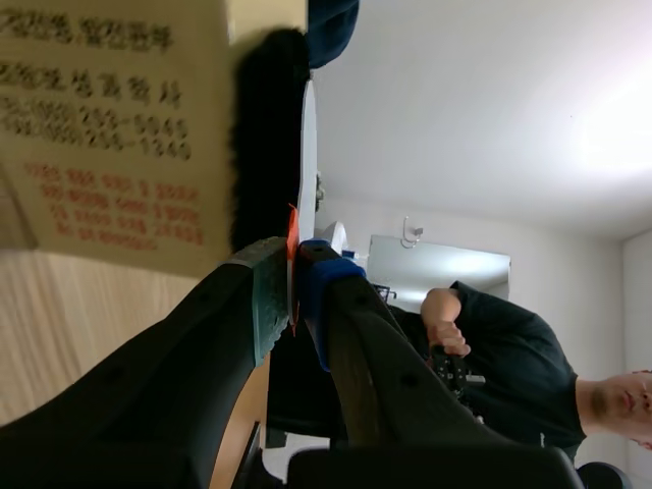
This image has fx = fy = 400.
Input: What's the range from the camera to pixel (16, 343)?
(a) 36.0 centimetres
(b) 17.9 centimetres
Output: b
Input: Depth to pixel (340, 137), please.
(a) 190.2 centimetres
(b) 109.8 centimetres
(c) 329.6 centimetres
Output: a
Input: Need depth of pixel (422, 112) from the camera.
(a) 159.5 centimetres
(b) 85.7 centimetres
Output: a
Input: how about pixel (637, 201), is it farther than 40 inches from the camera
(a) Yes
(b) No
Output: a
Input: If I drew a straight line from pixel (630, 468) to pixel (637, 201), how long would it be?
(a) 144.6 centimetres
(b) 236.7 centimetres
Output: a
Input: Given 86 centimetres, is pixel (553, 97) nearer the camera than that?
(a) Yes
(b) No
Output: b
